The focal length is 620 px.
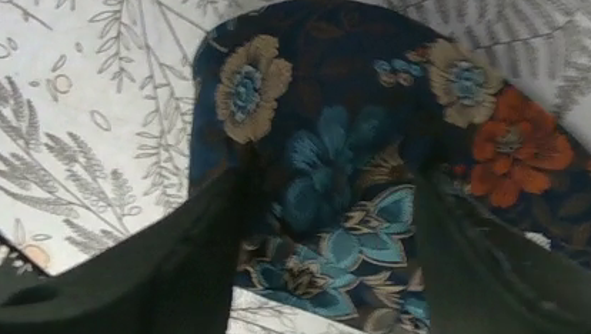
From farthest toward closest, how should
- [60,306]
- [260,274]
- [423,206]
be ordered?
[260,274], [423,206], [60,306]

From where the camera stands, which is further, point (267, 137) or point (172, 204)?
point (172, 204)

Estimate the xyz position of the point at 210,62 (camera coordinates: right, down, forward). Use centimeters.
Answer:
(-2.3, -2.9, 16.7)

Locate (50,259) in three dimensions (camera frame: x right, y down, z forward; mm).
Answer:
(-86, 32, 226)

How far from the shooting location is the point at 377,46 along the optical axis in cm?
15.4

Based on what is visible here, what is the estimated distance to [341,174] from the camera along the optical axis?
0.150m

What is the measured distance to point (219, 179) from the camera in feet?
0.447

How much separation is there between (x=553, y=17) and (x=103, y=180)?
14.9 centimetres

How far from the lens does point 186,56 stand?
0.187 m

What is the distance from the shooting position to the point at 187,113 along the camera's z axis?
0.637 ft

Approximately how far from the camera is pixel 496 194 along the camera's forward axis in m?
0.161

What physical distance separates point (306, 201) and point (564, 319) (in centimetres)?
9.1

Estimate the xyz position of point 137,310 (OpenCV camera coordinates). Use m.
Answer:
(-0.018, 0.016, 0.074)

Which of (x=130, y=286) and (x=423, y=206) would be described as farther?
(x=423, y=206)

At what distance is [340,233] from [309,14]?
0.057 meters

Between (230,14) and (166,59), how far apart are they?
0.083 feet

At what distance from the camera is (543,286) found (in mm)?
79

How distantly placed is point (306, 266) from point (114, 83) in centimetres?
8.6

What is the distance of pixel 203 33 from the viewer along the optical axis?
0.183m

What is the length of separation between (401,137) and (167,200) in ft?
0.295

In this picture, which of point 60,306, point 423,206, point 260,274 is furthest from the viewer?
point 260,274

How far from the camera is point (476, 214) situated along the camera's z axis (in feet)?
0.360

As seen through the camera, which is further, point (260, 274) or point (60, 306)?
point (260, 274)
